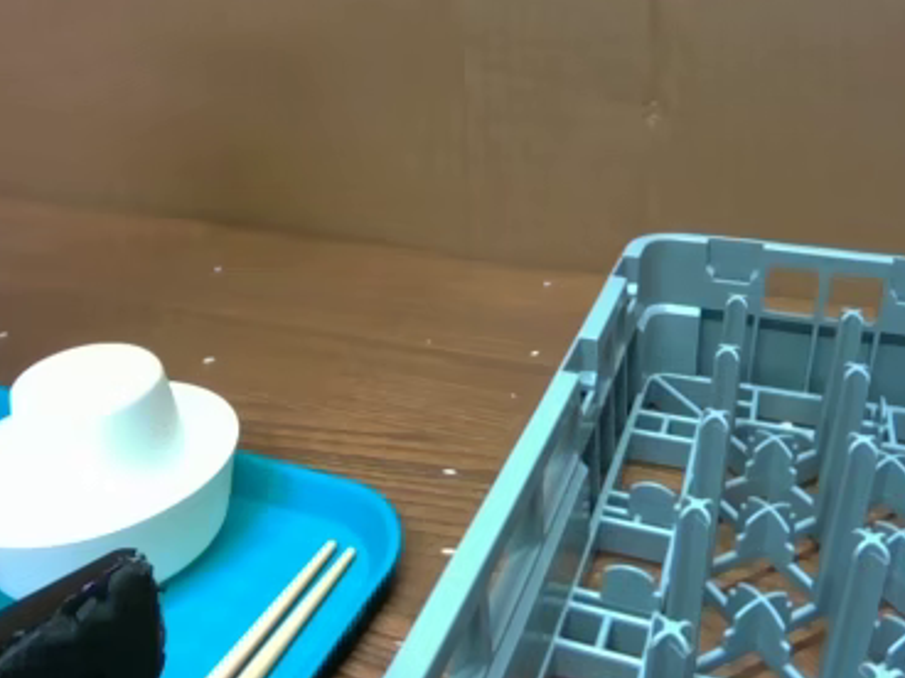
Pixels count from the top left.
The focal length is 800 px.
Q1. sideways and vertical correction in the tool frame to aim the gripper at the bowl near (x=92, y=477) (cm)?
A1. Left: 18.0 cm / down: 12.5 cm

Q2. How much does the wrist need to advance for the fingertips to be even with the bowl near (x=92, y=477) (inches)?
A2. 7.4 in

